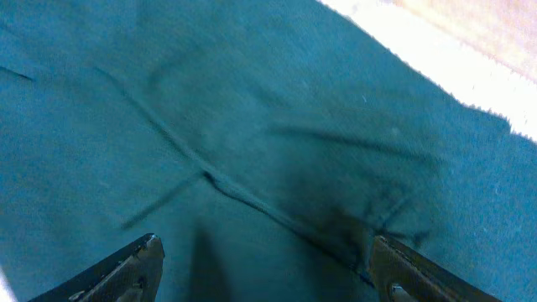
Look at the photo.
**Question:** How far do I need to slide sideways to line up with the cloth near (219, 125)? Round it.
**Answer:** Left by 1 inch.

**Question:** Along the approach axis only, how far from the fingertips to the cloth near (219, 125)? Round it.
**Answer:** Roughly 2 inches.

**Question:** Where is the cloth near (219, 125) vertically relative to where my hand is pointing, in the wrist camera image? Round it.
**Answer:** Up by 1 inch.

